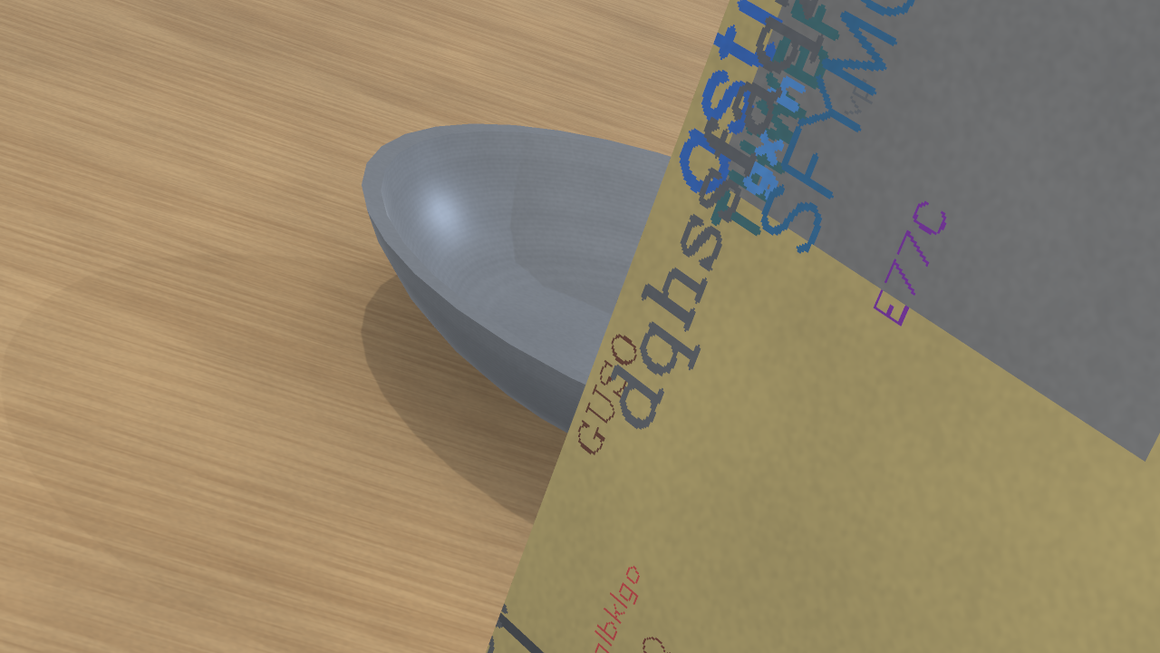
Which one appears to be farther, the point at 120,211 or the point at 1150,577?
the point at 120,211

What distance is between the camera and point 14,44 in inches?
13.95

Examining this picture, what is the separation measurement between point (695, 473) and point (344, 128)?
0.799ft

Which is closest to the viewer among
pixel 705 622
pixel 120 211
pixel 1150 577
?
pixel 1150 577

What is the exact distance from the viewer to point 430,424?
274 mm

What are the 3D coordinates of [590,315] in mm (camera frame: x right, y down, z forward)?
(2, -2, 319)

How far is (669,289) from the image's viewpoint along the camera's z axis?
0.141 m

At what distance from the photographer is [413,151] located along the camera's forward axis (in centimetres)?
31.1

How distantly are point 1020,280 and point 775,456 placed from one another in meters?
0.023

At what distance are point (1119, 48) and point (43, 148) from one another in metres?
0.235

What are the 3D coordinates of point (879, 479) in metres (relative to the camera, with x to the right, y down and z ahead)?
(0.020, 0.010, 0.129)

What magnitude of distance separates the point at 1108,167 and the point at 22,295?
18.8 cm

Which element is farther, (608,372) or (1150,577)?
(608,372)

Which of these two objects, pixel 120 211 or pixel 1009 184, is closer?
pixel 1009 184

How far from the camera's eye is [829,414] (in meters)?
0.131

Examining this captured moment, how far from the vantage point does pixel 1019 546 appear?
12.2 cm

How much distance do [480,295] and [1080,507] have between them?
0.197m

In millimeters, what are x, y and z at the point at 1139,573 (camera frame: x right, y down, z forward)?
(34, 15, 116)

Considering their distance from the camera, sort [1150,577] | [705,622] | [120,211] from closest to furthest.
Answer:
[1150,577] → [705,622] → [120,211]

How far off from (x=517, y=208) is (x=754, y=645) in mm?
200

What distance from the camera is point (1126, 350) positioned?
0.116 m

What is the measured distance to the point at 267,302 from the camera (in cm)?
29.2

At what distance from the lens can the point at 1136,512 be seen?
0.116 metres
